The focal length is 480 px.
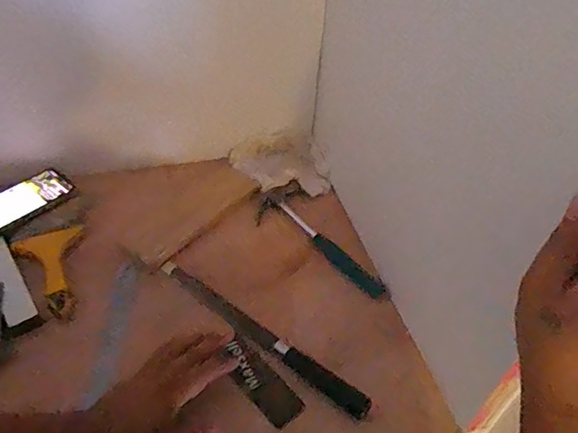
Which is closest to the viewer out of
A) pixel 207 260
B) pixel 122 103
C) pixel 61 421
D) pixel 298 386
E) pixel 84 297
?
pixel 61 421

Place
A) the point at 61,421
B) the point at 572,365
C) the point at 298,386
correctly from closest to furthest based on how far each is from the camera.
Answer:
the point at 572,365, the point at 61,421, the point at 298,386

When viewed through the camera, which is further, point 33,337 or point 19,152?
point 19,152

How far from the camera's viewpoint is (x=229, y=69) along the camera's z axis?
0.814 metres

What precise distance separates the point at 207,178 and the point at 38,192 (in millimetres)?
262

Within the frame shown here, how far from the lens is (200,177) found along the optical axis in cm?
82.4

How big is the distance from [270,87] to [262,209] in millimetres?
230

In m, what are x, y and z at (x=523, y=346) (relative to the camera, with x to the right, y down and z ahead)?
(0.158, 0.088, 0.322)

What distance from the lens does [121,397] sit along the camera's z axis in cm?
50.8

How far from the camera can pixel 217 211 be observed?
0.752m

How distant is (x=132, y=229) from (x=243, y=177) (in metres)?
0.202

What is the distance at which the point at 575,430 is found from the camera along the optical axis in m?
0.306

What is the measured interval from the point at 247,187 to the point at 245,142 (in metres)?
0.124

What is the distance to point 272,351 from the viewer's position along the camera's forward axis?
57.5 cm

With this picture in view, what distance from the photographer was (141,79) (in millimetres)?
782

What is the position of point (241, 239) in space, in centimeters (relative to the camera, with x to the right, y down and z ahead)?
(-7.2, 3.5, 71.8)

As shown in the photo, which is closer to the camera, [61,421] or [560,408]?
[560,408]

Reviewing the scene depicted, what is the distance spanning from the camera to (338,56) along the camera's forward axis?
796 millimetres

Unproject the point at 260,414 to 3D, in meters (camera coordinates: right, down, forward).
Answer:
(-0.032, 0.221, 0.532)

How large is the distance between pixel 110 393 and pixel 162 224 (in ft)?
0.918

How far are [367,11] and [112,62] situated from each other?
1.332 feet

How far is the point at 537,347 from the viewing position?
0.314m

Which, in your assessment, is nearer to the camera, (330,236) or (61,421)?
(61,421)
